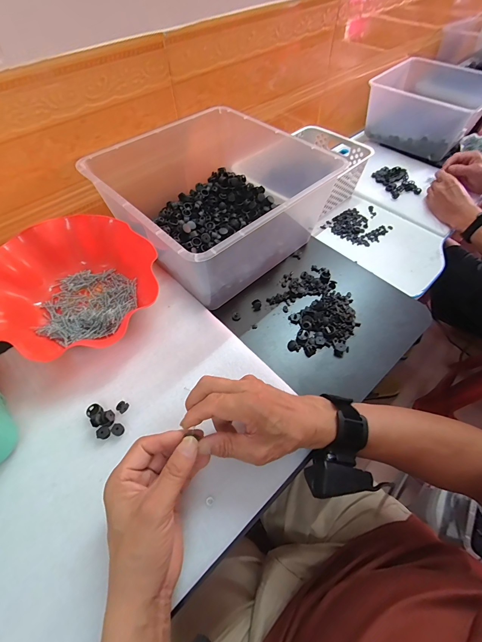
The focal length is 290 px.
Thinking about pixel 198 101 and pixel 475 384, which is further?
pixel 475 384

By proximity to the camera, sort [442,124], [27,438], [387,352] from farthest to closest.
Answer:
[442,124], [387,352], [27,438]

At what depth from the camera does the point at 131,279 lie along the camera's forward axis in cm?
46.0

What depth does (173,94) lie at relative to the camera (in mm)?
498

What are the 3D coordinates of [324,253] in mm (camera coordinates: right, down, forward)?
(150, -122, 528)

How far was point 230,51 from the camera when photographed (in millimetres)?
535

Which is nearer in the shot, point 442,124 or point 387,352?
point 387,352

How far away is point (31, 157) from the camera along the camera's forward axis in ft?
1.343

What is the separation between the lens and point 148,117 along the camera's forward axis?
49.0cm

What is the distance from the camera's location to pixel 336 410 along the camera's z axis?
321 millimetres

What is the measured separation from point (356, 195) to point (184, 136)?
0.486 metres

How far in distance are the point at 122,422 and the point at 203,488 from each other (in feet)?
0.408

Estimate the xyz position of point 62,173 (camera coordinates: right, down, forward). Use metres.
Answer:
(-0.271, -0.224, 0.447)

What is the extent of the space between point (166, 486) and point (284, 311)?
290 millimetres

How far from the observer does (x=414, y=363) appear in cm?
126.7

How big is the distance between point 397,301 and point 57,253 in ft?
1.746

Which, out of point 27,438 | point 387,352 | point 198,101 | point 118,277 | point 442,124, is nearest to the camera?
point 27,438

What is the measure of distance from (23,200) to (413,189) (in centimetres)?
89.0

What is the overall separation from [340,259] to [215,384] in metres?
0.355

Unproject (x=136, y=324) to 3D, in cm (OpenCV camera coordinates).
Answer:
(-15.4, 0.5, 43.1)

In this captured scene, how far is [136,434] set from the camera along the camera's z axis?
34.8 centimetres

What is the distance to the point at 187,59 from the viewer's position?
1.571 ft

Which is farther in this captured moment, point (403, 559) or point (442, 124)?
point (442, 124)
